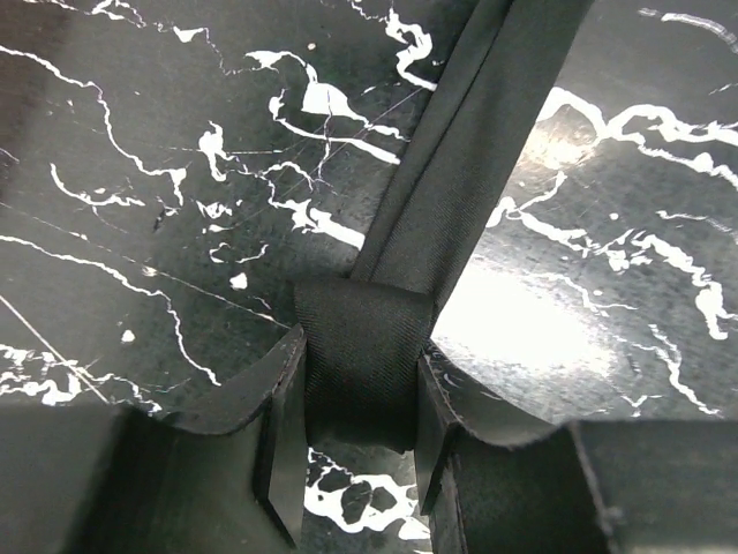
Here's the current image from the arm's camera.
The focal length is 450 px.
Depth order question: does the surface at (298, 279) come after the surface at (268, 403) going away from the camera? Answer yes or no.
yes
What's the distance from my viewpoint to the surface at (491, 410)? In m, please.
around 0.083 m
At what distance from the camera does the surface at (166, 367) appear? In m, please.
around 0.175 m
What distance is there between the surface at (298, 279) and the surface at (468, 315)? In m, please.
around 0.069 m
Report the depth value at the surface at (622, 364). In m, please.
around 0.178 m
Tell me if the surface at (468, 315) is farther away than the surface at (325, 365). Answer yes or no.
yes
